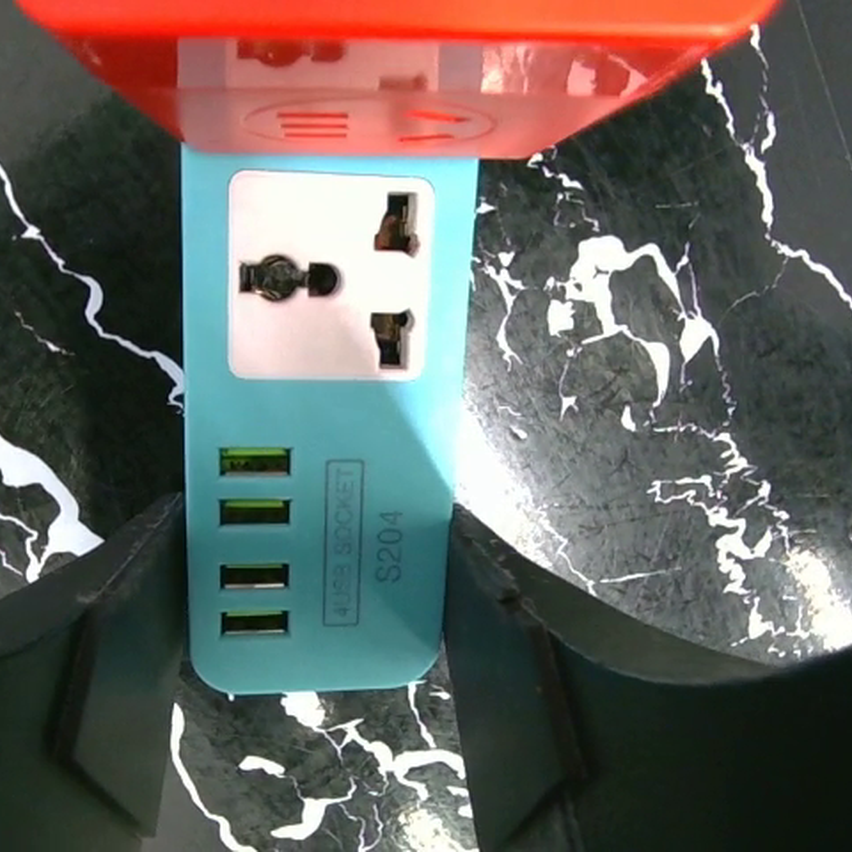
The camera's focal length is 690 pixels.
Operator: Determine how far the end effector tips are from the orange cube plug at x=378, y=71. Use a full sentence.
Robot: The gap from the gripper tips to the orange cube plug at x=378, y=71 is around 4.0 in.
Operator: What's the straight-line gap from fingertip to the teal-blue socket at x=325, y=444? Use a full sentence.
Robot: Right now, the teal-blue socket at x=325, y=444 is 1.3 in from the gripper tips.
